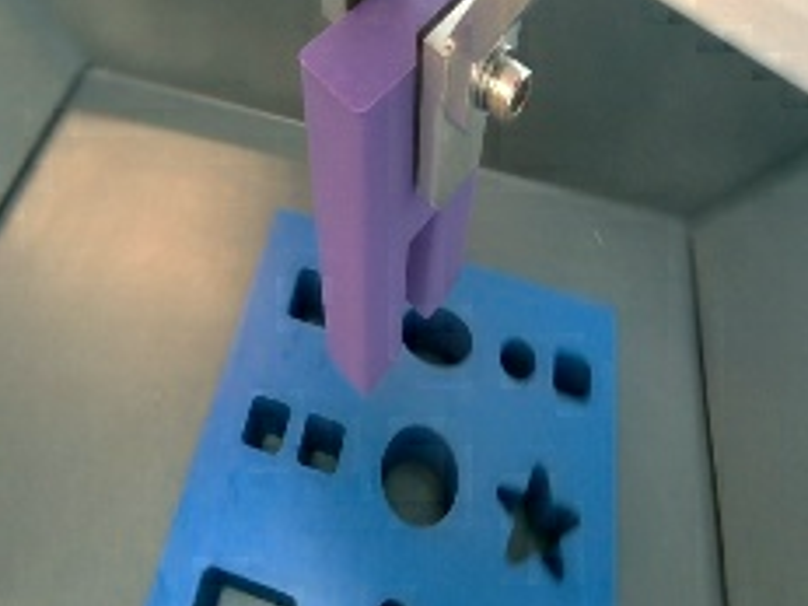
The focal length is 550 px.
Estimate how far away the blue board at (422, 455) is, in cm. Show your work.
True size ≈ 23.3 cm
Endpoints: (197, 455), (613, 455)
Size in pixels = 613 − 197 = 416 px
Distance from the camera = focal length × true size ÷ size in pixels = 550 × 23.3 ÷ 416 = 30.8 cm
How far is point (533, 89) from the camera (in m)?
0.415
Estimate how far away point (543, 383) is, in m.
0.326
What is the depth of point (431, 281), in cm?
19.1
